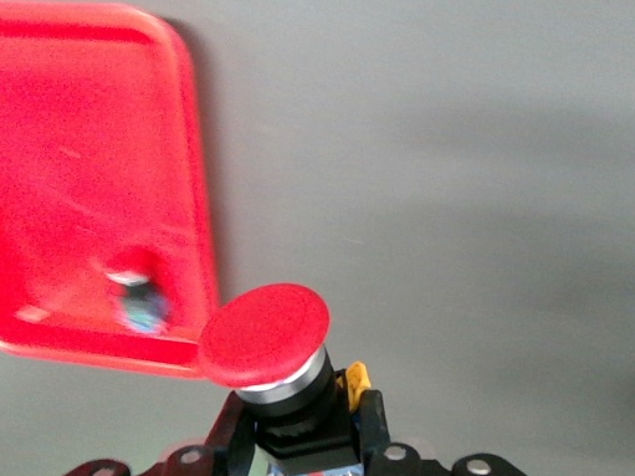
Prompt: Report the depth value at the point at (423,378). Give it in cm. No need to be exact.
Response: Roughly 46 cm from the viewpoint.

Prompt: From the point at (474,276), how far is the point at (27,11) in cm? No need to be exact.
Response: Close to 41 cm.

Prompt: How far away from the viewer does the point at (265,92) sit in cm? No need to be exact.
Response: The point at (265,92) sits about 37 cm away.

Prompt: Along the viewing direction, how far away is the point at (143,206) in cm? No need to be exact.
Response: About 43 cm.

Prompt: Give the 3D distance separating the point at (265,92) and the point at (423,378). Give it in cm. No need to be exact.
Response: They're about 30 cm apart.

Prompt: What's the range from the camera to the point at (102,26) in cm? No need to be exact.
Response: Somewhere near 37 cm.

